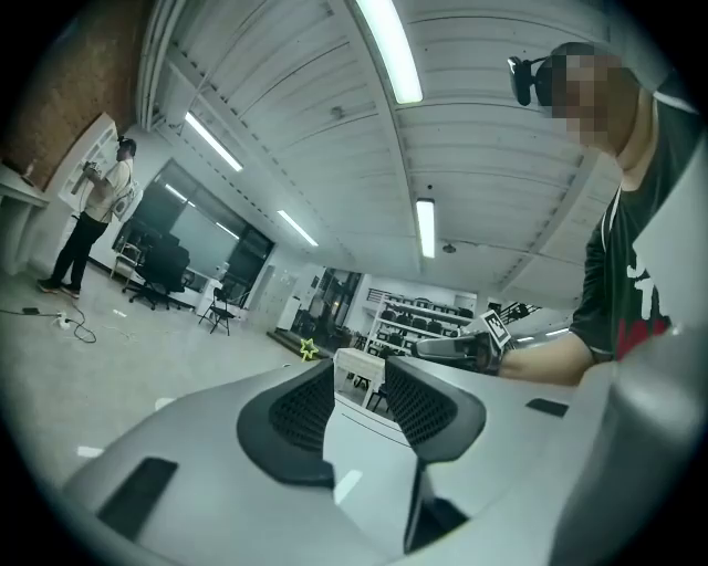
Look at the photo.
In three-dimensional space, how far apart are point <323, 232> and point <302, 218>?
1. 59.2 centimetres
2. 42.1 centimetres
1. 59.2 centimetres
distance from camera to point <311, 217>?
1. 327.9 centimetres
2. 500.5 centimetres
1. 327.9 centimetres
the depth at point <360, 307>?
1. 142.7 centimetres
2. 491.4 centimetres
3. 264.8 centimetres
2. 491.4 centimetres
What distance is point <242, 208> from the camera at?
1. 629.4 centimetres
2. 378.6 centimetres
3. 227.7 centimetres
2. 378.6 centimetres
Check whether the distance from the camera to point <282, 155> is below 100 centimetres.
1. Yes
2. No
2. No
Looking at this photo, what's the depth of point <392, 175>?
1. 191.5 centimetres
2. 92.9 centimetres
1. 191.5 centimetres
